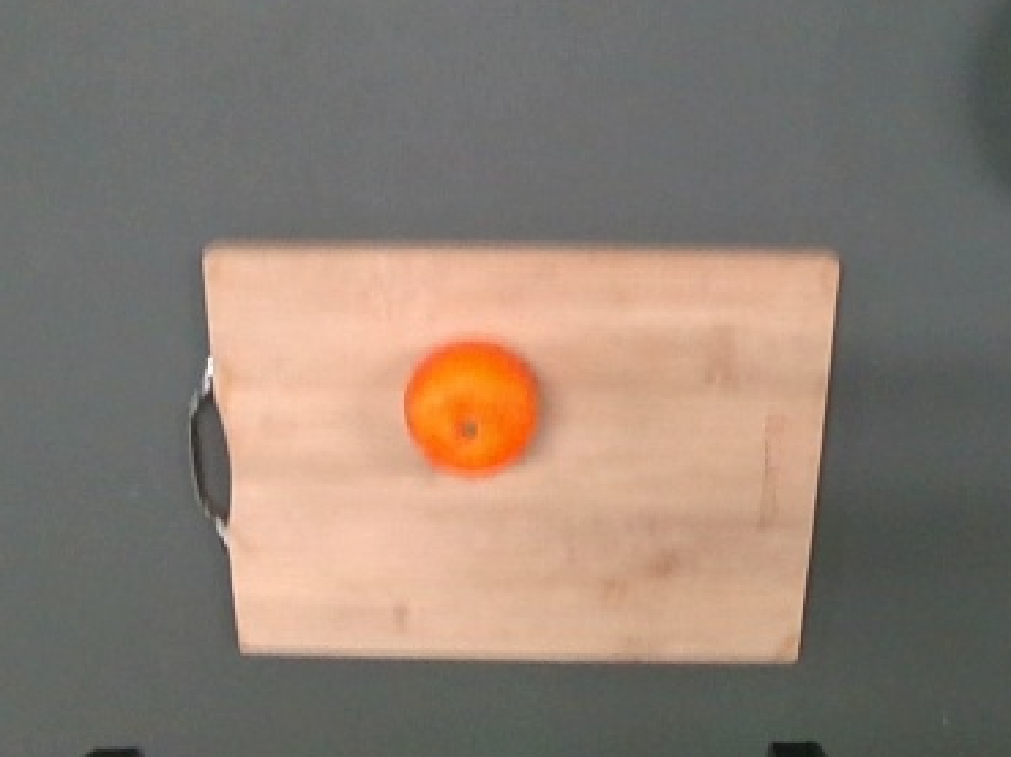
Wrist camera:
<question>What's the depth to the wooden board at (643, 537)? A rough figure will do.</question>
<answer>About 60 cm.</answer>
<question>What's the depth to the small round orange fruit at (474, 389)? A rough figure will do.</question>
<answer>About 52 cm.</answer>
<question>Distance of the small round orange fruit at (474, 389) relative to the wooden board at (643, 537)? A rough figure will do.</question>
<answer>About 15 cm.</answer>
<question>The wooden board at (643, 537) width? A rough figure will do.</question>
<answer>About 32 cm.</answer>
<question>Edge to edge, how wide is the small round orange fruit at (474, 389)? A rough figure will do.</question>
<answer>About 6 cm.</answer>
